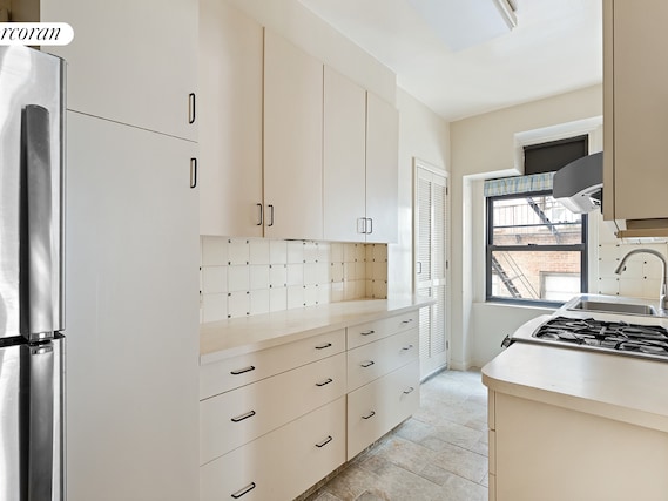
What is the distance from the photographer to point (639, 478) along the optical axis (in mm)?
991

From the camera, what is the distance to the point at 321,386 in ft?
6.17

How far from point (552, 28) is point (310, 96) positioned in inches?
66.0

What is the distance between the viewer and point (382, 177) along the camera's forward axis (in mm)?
2716

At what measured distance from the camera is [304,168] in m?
2.07

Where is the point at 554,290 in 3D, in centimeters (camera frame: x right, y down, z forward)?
(223, 40, 373)

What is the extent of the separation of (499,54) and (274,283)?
2.34 metres

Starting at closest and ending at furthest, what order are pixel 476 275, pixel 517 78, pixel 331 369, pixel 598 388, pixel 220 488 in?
pixel 598 388, pixel 220 488, pixel 331 369, pixel 517 78, pixel 476 275

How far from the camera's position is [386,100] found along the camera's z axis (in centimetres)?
282

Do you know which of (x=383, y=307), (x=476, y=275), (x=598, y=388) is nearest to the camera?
(x=598, y=388)

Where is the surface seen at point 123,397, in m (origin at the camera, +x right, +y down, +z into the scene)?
(-0.67, 0.47, 1.13)

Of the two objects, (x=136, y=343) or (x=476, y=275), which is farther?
(x=476, y=275)

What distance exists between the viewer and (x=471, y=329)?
4088mm

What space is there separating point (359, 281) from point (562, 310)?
1458 mm

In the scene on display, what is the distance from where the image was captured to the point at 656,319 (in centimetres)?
206

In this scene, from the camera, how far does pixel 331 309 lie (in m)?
2.45

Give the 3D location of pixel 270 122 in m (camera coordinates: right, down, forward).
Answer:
(-0.33, -0.67, 1.87)

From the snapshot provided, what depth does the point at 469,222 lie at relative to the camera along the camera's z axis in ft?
13.4

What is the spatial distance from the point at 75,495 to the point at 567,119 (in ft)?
13.5

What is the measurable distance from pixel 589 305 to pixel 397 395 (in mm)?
1548

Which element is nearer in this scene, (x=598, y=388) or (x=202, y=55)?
(x=598, y=388)

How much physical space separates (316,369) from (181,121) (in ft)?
4.27

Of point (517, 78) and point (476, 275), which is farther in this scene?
point (476, 275)
